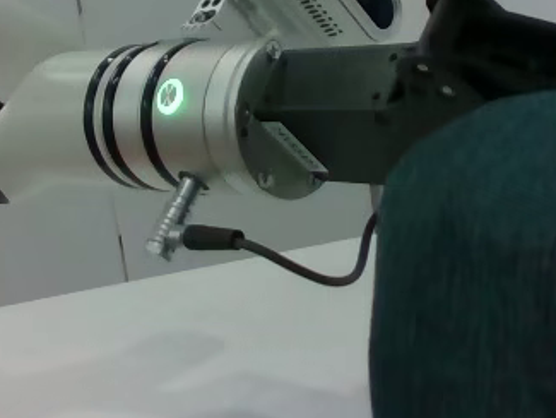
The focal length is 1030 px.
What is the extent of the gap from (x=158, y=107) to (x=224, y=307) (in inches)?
10.86

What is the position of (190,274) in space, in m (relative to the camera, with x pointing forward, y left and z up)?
(0.657, 0.055, -0.042)

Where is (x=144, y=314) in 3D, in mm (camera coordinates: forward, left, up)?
(599, 77, -61)

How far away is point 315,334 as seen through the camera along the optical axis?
545mm

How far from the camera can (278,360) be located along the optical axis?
52.0 cm

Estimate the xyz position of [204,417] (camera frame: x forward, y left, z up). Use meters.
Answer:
(0.468, 0.033, -0.093)

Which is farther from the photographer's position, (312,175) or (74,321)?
(74,321)

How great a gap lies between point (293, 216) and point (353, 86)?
4.088 feet

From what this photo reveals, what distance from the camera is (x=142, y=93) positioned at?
1.122 ft

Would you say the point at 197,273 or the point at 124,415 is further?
the point at 197,273

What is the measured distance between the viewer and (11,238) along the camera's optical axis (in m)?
1.474

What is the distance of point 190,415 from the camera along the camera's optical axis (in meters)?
0.471

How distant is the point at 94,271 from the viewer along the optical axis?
1.497 m

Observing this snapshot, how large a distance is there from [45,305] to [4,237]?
2.886ft

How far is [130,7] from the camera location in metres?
1.414

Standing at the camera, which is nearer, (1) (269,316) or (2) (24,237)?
(1) (269,316)

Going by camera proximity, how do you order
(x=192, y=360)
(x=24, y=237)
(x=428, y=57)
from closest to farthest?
(x=428, y=57) < (x=192, y=360) < (x=24, y=237)

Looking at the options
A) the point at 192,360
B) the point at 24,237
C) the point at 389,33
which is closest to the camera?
the point at 389,33

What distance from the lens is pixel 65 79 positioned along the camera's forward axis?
0.380m

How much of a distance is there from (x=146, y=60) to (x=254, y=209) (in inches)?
46.04

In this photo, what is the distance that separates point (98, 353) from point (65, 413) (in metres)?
0.067

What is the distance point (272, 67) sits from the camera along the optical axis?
0.312m

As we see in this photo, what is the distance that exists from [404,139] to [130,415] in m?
0.250
